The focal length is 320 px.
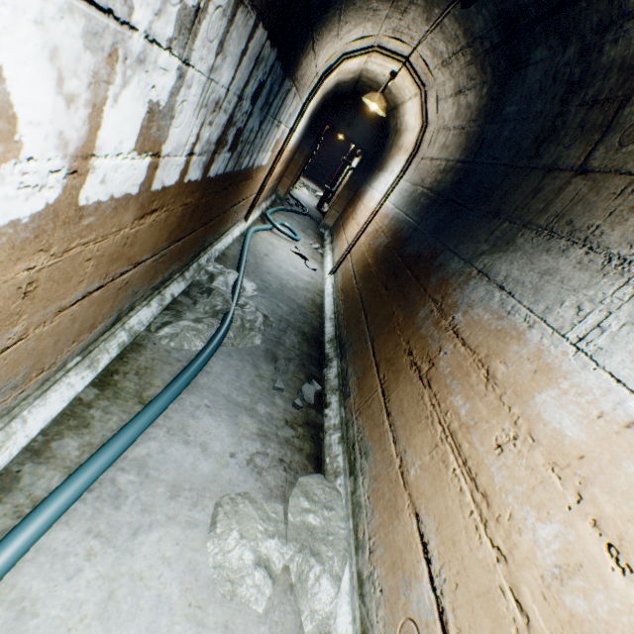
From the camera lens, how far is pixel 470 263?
6.79 ft

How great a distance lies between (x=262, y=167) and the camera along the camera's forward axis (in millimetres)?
3914

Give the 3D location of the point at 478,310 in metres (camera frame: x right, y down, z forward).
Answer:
(0.90, -0.04, 1.76)

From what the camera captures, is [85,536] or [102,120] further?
[85,536]

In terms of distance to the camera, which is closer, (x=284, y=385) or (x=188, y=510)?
(x=188, y=510)

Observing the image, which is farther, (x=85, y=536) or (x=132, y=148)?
(x=85, y=536)

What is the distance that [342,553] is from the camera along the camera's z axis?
5.46 ft

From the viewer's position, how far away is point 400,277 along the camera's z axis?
2.91m

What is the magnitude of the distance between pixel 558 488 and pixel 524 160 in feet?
6.51

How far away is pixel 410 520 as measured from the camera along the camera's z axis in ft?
4.75

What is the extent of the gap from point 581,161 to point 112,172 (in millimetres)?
2127

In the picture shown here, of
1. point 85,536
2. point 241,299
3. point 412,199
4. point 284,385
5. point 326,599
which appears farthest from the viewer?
point 412,199

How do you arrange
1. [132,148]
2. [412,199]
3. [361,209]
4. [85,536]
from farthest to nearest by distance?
[361,209]
[412,199]
[85,536]
[132,148]

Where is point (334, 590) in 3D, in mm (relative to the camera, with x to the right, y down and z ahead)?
(84, 1328, 1537)

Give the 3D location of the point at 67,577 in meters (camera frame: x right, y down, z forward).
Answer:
(-0.90, 0.94, 1.14)

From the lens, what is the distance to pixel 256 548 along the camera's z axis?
4.92 feet

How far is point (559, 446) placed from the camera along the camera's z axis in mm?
1073

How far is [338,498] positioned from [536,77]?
3011 millimetres

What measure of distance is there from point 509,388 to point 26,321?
1.82 meters

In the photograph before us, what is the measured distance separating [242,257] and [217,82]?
2660mm

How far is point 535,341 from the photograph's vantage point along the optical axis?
4.45ft

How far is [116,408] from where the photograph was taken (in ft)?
5.60

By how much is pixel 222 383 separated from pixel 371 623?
1542 millimetres
